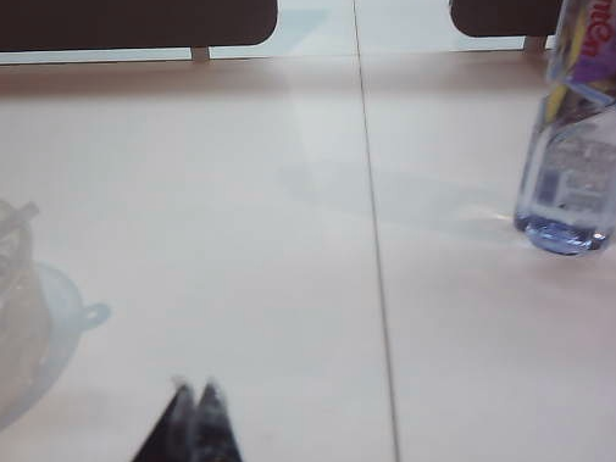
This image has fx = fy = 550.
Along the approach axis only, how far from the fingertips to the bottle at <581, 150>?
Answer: about 246mm
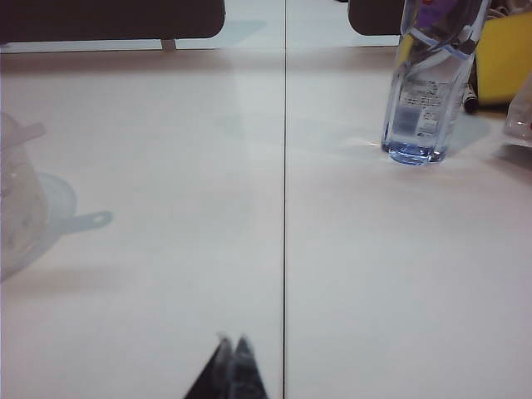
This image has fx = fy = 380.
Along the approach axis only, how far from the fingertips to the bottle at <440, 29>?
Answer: about 260mm
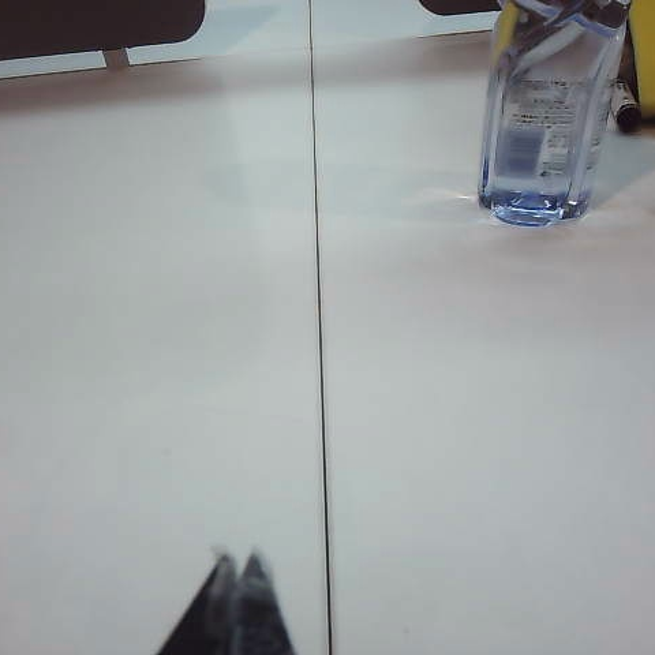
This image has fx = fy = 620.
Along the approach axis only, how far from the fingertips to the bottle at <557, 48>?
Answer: about 266mm
